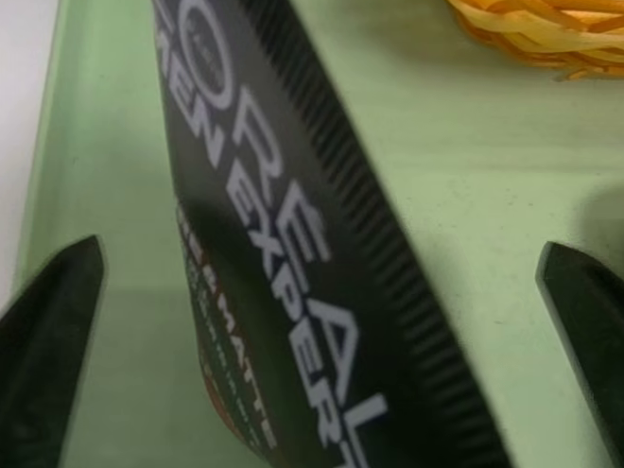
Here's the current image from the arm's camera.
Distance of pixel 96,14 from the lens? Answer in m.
0.198m.
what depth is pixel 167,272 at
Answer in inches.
6.6in.
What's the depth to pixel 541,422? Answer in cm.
15.6cm.
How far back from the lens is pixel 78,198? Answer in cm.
17.6cm.
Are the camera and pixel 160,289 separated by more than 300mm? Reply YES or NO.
NO.
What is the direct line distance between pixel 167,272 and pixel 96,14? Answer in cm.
9.2cm.
